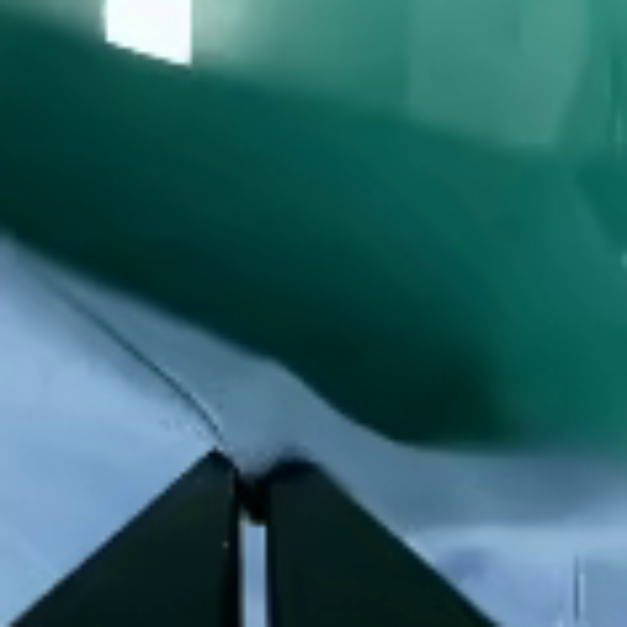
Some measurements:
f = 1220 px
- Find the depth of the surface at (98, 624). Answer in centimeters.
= 11.1
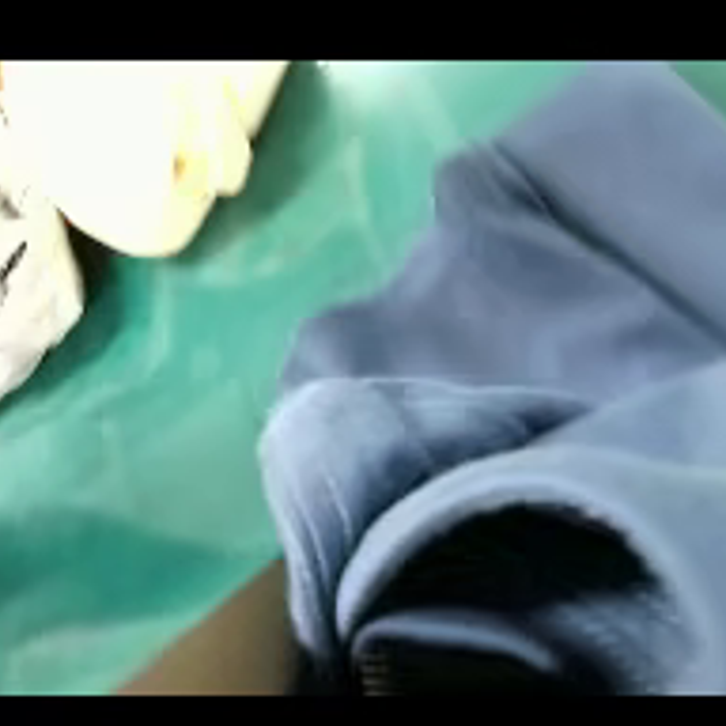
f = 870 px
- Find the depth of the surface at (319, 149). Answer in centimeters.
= 44.3
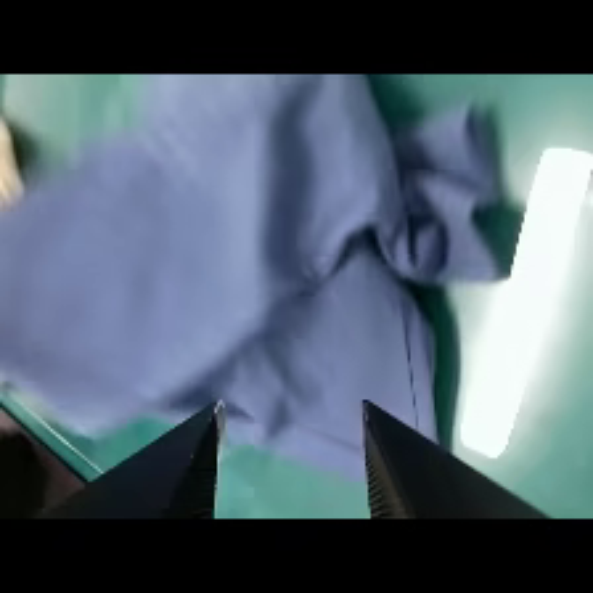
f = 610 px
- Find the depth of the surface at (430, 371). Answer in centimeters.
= 33.1
